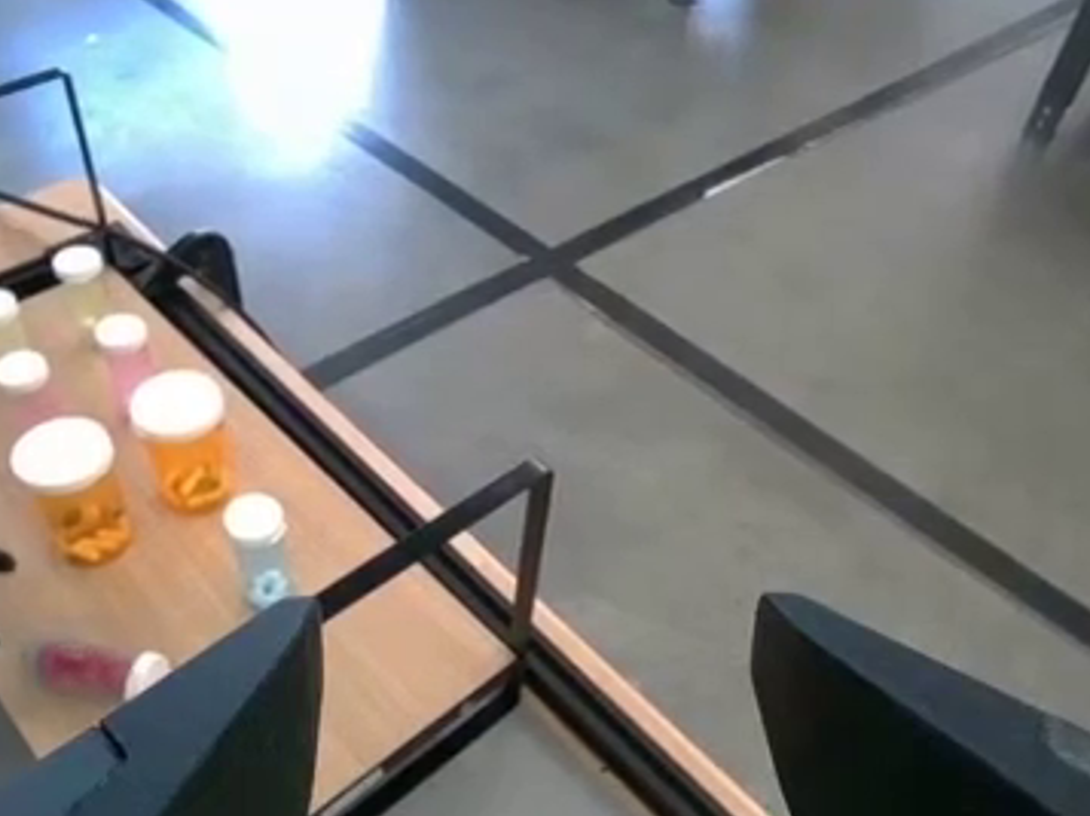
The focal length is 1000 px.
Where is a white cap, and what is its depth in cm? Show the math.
Position in the image: (178, 398)
Opposite edges: (129, 406), (224, 406)
Size in pixels = 224 - 129 = 95 px
Actual size ~ 4.5 cm
Depth = focal length * actual size / size in pixels = 1000 * 4.5 / 95 = 47.4 cm
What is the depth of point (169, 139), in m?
2.463
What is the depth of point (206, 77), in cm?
269.3
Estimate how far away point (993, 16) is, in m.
3.096
